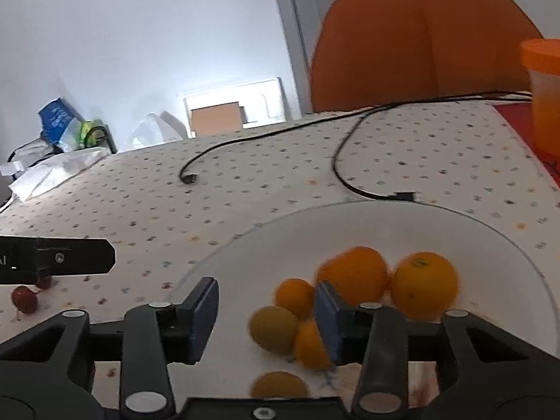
Q: How wide is the yellow-green round fruit at (x=273, y=328), so I know how far to open the claw? I need it in inches.
A: To grasp the yellow-green round fruit at (x=273, y=328), the gripper must open about 1.1 inches.
Q: Give me the depth of the yellow-green round fruit at (x=273, y=328). I need it in inches.
A: The yellow-green round fruit at (x=273, y=328) lies at roughly 8.0 inches from the camera.
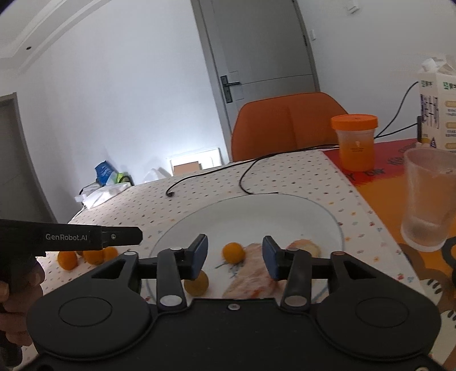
Q: How wide is the small round orange fruit at (x=234, y=252), so I know how far to open the claw? I need it in inches.
A: To grasp the small round orange fruit at (x=234, y=252), the gripper must open about 1.0 inches.
Q: Give me the depth of the white plate at (x=256, y=211). I need it in inches.
A: The white plate at (x=256, y=211) lies at roughly 11.2 inches from the camera.
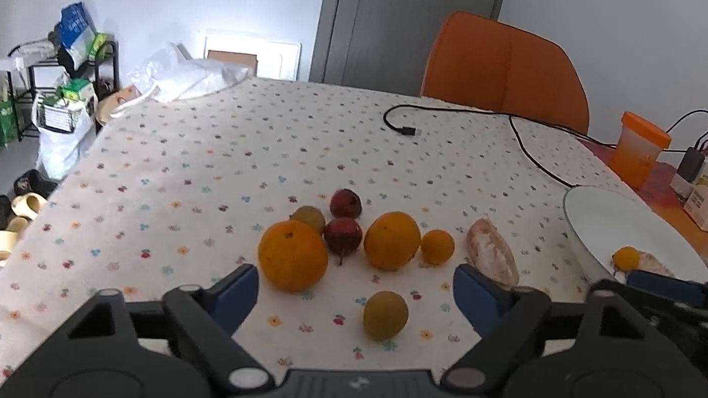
Q: Give me the depth of the orange cup at (x=640, y=148). I need it in inches.
A: The orange cup at (x=640, y=148) lies at roughly 18.8 inches from the camera.
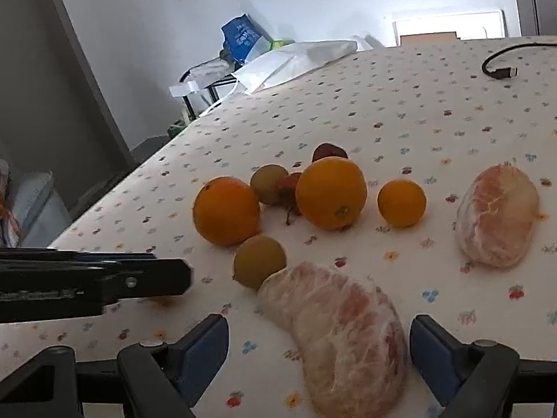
Q: Give me the depth of the peeled pomelo segment at (x=346, y=341). I need it in inches.
A: The peeled pomelo segment at (x=346, y=341) lies at roughly 5.9 inches from the camera.
